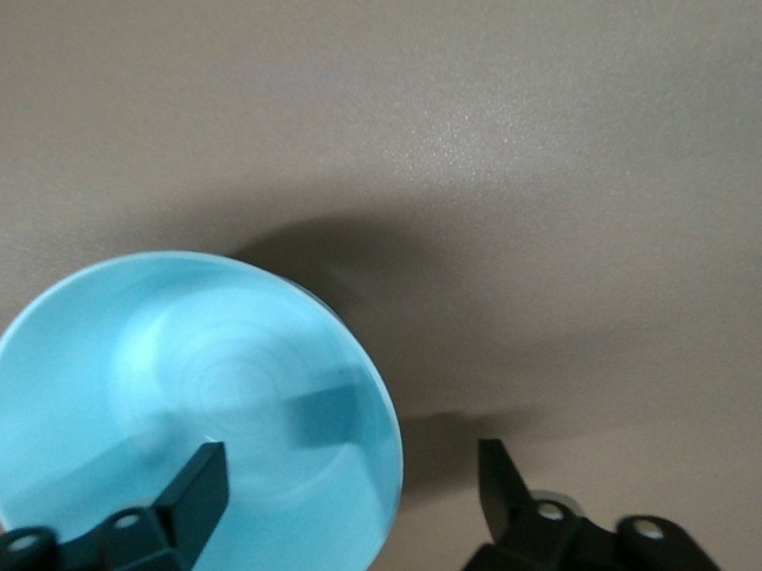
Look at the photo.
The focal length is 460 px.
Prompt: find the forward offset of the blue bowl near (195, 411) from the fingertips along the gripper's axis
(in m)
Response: 0.011 m

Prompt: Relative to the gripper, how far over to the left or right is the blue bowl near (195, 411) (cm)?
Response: Left by 6.0 cm

